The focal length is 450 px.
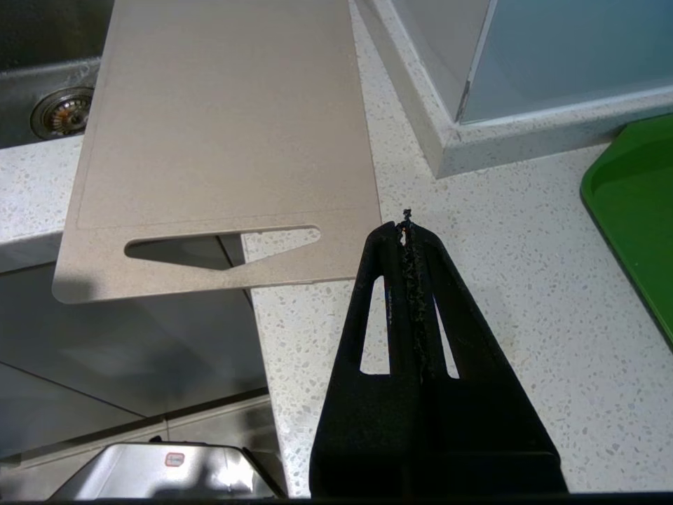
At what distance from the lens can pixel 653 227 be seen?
13.73 inches

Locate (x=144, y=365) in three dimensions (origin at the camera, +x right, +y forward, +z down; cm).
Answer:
(-29.4, 70.7, 17.5)

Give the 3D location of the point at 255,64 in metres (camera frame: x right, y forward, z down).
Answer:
(-0.081, 0.460, -0.190)

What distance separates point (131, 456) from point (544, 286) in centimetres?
78.8

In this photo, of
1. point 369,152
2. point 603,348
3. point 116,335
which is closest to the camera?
point 603,348

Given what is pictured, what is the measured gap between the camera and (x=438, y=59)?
1.176 ft

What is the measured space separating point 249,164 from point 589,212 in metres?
0.289

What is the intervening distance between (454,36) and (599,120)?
0.491 feet

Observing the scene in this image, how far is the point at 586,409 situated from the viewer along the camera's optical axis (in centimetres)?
28.4

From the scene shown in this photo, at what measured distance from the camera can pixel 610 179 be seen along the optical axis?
1.227 feet

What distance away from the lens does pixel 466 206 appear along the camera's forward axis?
0.369 meters

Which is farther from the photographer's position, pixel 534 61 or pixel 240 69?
pixel 240 69

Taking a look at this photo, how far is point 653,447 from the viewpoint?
270mm

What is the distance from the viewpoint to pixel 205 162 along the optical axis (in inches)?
15.46

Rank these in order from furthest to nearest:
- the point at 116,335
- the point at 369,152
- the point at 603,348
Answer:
1. the point at 116,335
2. the point at 369,152
3. the point at 603,348

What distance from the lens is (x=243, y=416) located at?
1.079 m

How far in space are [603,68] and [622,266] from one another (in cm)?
15.5

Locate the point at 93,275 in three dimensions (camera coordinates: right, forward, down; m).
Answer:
(-0.177, 0.337, 0.017)

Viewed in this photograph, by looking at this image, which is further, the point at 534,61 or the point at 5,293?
the point at 5,293

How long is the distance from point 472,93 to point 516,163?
0.092 metres

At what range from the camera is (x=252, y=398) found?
1.096m

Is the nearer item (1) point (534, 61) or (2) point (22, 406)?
(1) point (534, 61)

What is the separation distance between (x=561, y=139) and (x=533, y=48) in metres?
0.102
